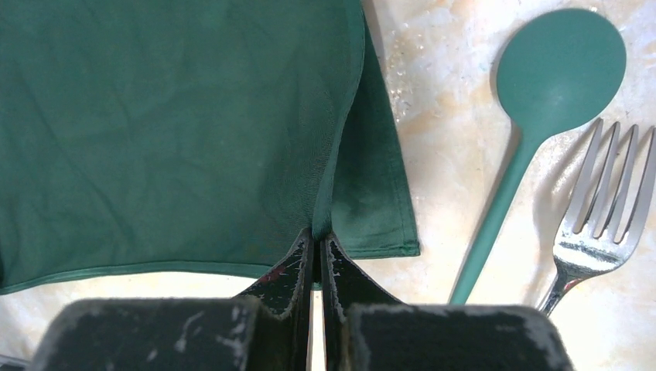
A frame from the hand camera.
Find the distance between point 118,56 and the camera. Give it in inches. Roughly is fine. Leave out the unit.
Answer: 8
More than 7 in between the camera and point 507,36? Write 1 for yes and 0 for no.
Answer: 0
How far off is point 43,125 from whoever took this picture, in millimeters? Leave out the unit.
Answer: 253
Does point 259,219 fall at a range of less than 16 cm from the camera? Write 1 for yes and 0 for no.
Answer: 0
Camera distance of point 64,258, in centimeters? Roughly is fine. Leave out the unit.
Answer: 31
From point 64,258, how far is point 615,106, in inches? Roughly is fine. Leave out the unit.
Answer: 17
